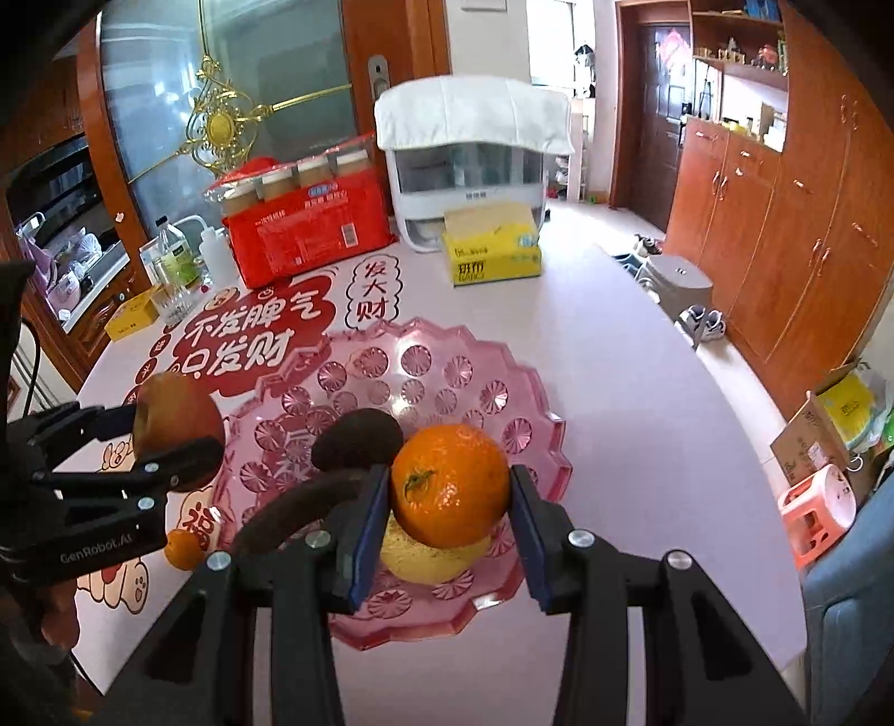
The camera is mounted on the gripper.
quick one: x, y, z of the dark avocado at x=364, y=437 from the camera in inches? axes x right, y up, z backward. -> (-2.6, -1.6, -10.3)
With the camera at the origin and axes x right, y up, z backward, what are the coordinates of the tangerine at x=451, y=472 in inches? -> (0.0, -1.1, -4.0)
